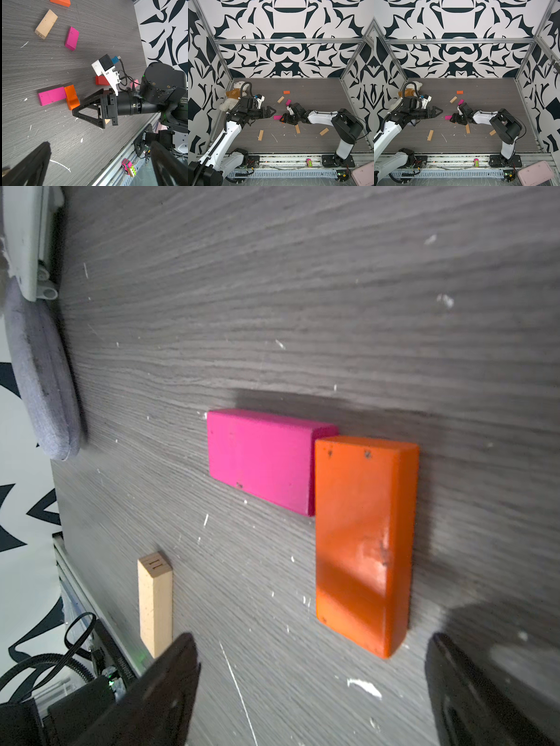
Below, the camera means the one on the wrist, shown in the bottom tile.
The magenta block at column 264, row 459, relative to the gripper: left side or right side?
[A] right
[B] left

B

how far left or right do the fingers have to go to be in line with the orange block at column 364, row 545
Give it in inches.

right 0.5 inches

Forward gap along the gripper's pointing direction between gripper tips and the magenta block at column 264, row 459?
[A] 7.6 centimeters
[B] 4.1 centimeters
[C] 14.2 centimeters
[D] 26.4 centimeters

B

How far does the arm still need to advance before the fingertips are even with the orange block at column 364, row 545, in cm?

1.1 centimeters

